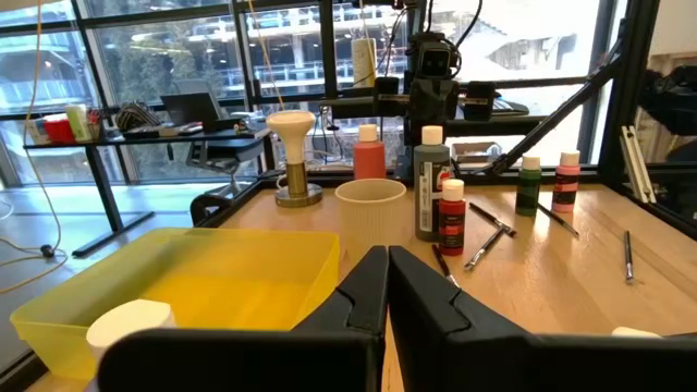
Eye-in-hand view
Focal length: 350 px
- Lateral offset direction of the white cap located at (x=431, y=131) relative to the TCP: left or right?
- Right.
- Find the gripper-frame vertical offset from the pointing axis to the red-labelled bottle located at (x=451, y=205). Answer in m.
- Down: 0.104 m.
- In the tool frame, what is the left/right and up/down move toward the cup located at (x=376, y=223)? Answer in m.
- Right: 0.016 m, then down: 0.104 m.
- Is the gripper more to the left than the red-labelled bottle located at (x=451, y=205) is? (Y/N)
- Y.
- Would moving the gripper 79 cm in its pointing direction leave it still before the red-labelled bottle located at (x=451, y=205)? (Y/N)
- N.
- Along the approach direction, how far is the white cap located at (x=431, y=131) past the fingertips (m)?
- ~0.381 m.
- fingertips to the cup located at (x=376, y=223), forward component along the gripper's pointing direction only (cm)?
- ~26.5 cm.
